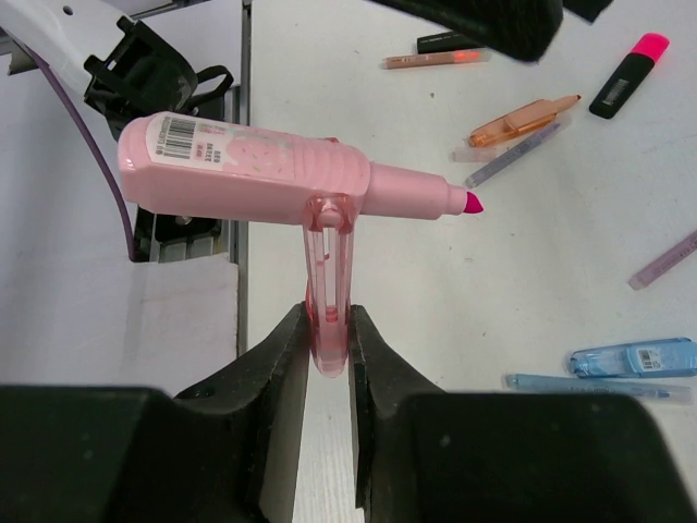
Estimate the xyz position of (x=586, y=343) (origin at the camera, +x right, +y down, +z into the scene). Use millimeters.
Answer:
(182, 58, 325)

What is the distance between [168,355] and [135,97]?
0.739 ft

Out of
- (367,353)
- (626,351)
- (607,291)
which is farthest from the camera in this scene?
(607,291)

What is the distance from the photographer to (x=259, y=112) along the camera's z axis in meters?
0.50

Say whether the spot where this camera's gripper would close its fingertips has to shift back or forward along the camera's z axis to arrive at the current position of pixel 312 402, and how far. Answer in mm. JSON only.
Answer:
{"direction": "forward", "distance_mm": 198}

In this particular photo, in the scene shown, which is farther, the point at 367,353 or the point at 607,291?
the point at 607,291

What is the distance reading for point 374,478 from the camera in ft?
0.20

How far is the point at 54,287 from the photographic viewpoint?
1.489 ft

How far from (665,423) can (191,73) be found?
0.47 m

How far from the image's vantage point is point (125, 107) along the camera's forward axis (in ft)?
1.17

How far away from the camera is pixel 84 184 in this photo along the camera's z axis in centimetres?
51.1

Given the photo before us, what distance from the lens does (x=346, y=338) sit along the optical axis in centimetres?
13.1

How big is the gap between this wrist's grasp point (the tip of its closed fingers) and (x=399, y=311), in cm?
22.2

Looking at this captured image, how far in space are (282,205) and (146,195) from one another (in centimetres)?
2.7

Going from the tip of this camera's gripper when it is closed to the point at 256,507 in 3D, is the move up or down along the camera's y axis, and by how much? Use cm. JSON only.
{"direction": "down", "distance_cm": 2.2}

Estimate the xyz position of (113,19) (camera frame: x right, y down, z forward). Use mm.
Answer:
(-191, -201, 341)

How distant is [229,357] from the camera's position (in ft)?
1.24

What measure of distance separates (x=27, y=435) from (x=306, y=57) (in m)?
0.56

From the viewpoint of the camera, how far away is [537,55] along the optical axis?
10.8cm

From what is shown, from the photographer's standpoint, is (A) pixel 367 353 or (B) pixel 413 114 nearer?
(A) pixel 367 353

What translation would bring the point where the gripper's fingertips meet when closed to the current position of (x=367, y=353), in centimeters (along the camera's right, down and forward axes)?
(1.1, 0.3, -5.1)

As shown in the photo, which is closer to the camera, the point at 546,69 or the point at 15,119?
the point at 546,69

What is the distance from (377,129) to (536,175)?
0.17 m

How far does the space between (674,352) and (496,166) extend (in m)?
0.21

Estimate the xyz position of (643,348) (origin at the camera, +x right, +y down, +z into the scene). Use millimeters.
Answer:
(212, 58, 304)

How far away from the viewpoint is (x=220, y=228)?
0.44m

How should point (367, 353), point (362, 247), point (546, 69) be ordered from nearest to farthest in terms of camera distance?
point (367, 353)
point (362, 247)
point (546, 69)
